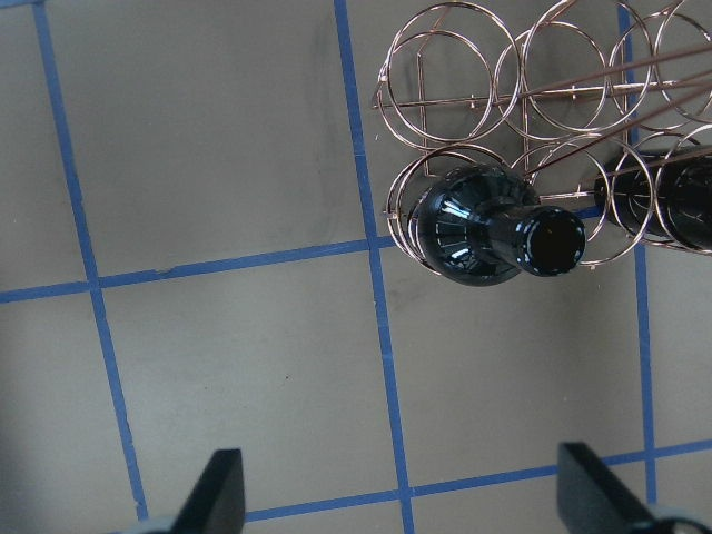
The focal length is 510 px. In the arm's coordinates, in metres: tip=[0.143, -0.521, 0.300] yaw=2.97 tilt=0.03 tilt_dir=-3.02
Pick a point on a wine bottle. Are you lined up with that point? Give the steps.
Wine bottle: pixel (483, 228)
Where the gripper would land: (363, 304)
Gap right in the picture ≈ 0.055 m
Gap up in the picture ≈ 0.068 m
Picture right, in the arm's axes = (cos(yaw), sin(yaw)) = (cos(2.97), sin(2.97)) = (-0.985, 0.171)
Picture up, in the arm's axes = (-sin(yaw), cos(yaw)) = (-0.171, -0.985)
Move = gap right × picture right + gap up × picture up = 0.055 × (-0.985, 0.171) + 0.068 × (-0.171, -0.985) = (-0.066, -0.058) m
Goal = tip + move = (0.143, -0.521) + (-0.066, -0.058) = (0.077, -0.579) m
Distance to move = √((-0.066)² + (-0.058)²) = 0.088 m
Lined up (within 0.02 m)? 0.088 ≥ 0.02, so no
